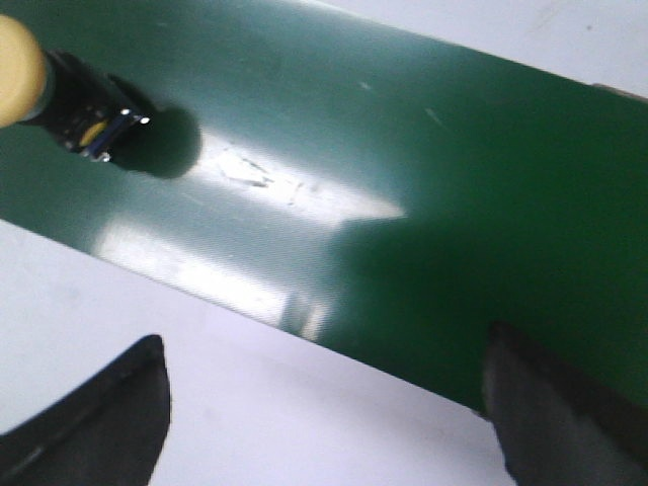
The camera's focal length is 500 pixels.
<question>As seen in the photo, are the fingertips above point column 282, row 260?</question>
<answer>no</answer>
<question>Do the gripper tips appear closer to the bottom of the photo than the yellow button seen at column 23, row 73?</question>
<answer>yes</answer>
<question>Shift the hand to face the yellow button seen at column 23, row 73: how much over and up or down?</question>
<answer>left by 9.8 centimetres and up by 6.2 centimetres</answer>
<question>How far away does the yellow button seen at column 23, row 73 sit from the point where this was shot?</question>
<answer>16.0 centimetres</answer>
